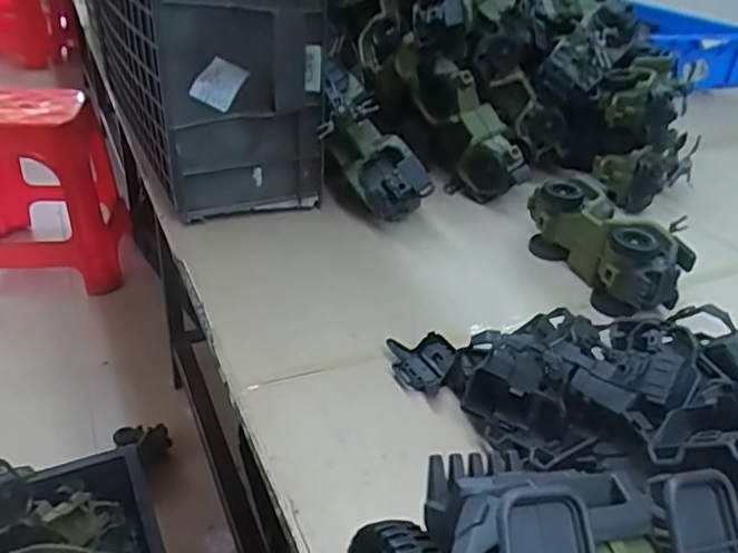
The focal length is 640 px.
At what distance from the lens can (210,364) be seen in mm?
1456

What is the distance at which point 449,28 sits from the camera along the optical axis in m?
0.810

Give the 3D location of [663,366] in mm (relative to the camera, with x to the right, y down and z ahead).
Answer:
(211, 64, 459)

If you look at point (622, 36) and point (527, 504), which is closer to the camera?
point (527, 504)

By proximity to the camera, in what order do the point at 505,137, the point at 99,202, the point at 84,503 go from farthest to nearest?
the point at 99,202 → the point at 505,137 → the point at 84,503

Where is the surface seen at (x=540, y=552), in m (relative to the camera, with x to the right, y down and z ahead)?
(0.036, 0.057, 0.133)

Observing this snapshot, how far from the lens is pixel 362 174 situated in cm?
74.4

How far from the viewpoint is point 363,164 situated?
738mm

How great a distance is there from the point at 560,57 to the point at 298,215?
0.423 metres

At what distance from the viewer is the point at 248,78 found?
2.240 feet

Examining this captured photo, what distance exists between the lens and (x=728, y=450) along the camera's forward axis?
0.324m

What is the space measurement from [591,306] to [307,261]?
1.130ft

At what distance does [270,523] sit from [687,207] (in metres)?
0.864

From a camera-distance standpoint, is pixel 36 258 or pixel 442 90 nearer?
pixel 442 90

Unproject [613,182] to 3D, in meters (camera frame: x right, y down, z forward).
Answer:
(0.319, -0.123, 0.838)

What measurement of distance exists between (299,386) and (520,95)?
577 mm

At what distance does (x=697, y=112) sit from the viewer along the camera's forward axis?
1.339m

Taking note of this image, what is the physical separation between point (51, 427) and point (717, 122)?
5.471 ft

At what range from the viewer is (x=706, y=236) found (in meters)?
0.774

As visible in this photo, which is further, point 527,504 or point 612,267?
point 612,267

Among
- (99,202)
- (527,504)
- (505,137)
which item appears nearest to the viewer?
(527,504)

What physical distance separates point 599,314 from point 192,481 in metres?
0.960

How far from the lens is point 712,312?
1.594ft
